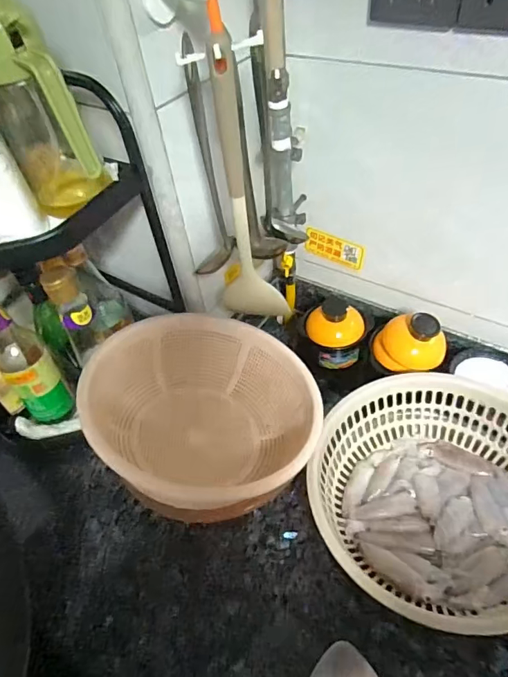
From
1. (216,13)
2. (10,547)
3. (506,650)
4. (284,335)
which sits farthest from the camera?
(284,335)

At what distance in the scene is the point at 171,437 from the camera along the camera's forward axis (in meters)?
0.558

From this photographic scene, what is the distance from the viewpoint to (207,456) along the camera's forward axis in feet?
1.850

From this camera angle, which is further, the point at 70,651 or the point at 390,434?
the point at 390,434

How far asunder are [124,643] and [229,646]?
4.81 inches

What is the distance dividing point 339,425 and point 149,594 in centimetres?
31.0

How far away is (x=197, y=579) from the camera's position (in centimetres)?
54.9

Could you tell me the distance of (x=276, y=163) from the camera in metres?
0.586

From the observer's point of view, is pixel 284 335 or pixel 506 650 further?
pixel 284 335

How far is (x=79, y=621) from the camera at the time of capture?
0.533m

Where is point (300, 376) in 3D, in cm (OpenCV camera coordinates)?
(6.0, 5.0, 58.6)

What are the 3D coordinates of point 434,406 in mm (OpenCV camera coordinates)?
(241, 91, 604)

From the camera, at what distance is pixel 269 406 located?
62.3 centimetres

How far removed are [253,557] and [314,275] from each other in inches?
17.31

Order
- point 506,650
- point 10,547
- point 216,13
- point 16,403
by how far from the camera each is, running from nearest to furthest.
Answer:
point 216,13 → point 506,650 → point 10,547 → point 16,403

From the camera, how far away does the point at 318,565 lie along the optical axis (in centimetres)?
54.1

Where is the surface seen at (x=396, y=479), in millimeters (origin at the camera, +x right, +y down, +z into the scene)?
(184, 181, 581)

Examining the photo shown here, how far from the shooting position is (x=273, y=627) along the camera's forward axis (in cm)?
50.8

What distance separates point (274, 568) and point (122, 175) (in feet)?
1.583

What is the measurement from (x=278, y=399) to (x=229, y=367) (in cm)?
9.2

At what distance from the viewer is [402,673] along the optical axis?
462 millimetres

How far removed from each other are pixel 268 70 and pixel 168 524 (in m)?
0.563

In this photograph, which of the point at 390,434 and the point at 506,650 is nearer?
the point at 506,650
